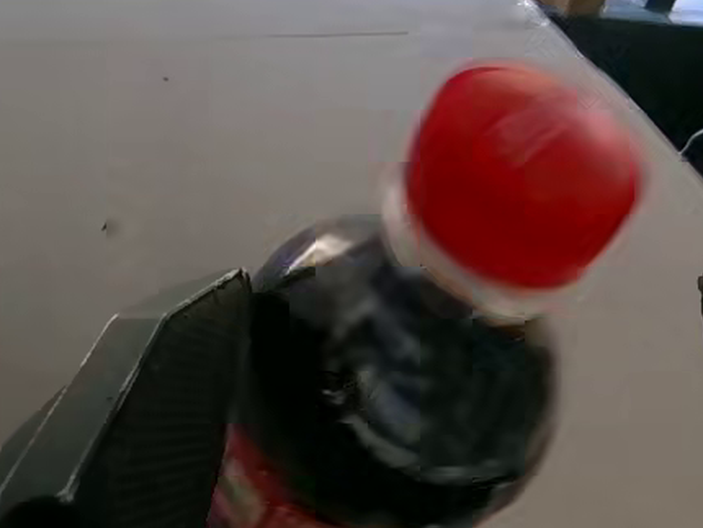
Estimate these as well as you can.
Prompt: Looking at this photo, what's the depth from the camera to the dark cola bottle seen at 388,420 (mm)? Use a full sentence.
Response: The dark cola bottle seen at 388,420 lies at roughly 89 millimetres from the camera.

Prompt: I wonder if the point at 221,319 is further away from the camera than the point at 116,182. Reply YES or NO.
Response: NO.

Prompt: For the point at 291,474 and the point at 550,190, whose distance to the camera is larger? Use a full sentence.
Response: Depth comparison of the point at 291,474 and the point at 550,190: the farther is the point at 291,474.

